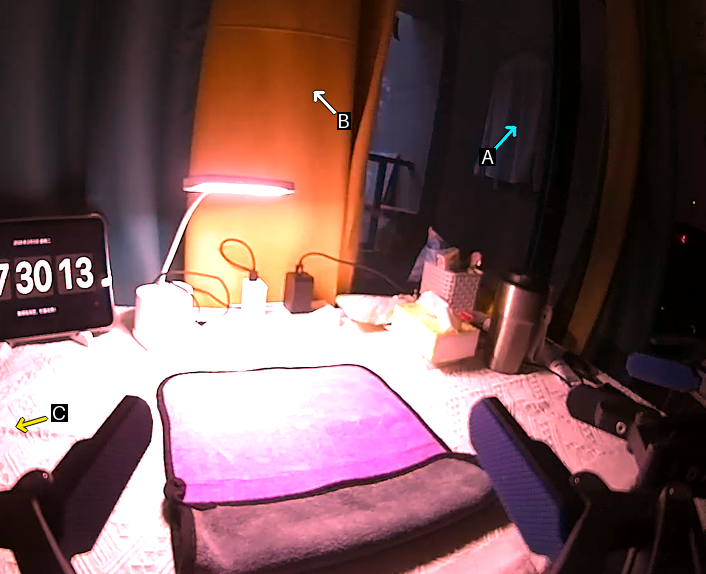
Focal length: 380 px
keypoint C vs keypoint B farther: Keypoint B.
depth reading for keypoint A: 1709 millimeters.
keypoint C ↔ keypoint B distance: 611 millimeters.
